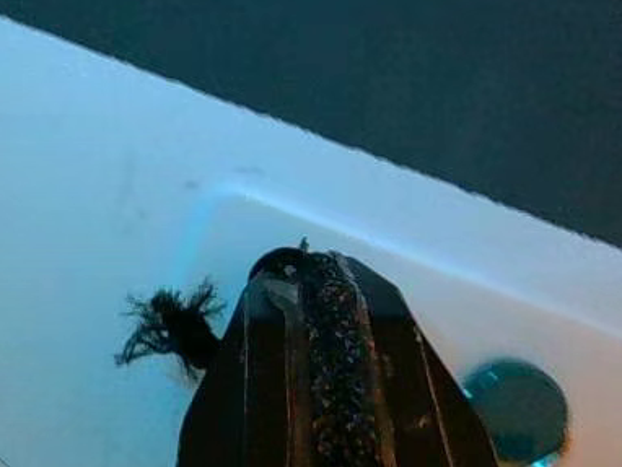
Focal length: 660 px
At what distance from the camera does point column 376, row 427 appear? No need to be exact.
7 cm

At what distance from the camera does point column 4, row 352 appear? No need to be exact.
13 cm

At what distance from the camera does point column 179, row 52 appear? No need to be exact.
14 cm

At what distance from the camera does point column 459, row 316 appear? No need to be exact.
14 cm

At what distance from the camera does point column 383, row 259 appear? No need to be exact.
14 cm

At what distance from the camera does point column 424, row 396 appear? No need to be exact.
8 cm

